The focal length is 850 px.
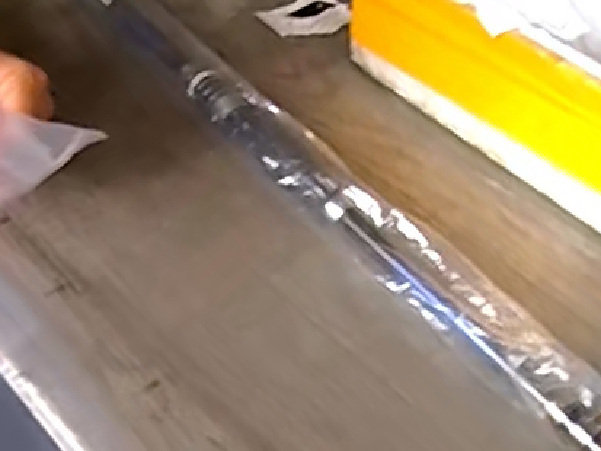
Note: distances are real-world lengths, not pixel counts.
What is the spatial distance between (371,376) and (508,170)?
191mm

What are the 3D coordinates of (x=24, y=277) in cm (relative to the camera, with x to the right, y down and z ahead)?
(-15.1, 2.8, 47.6)

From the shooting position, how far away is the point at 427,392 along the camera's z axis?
434 millimetres

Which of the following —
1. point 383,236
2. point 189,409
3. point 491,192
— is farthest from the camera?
point 491,192

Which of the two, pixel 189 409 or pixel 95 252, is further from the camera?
pixel 95 252

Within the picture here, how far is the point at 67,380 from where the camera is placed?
1.399 ft

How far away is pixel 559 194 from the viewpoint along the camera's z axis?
0.530 meters

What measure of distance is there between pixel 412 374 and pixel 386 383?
0.015m

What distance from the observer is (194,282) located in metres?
0.476

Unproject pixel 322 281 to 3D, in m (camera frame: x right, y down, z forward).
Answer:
(0.013, 0.031, 0.484)

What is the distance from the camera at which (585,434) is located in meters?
0.401

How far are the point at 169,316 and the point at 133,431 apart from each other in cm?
7.2

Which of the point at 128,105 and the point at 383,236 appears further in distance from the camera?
the point at 128,105

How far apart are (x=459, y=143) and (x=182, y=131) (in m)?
0.188

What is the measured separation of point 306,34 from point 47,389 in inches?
14.47

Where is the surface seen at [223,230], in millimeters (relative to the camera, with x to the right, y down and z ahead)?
(-45, 3, 508)

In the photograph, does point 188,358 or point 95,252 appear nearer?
point 188,358

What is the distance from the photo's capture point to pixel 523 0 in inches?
22.95

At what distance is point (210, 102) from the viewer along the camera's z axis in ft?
1.859

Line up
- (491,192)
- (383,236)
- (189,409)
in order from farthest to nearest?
(491,192) → (383,236) → (189,409)

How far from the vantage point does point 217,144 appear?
21.87 inches

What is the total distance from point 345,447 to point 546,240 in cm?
19.5

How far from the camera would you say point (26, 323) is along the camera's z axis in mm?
455
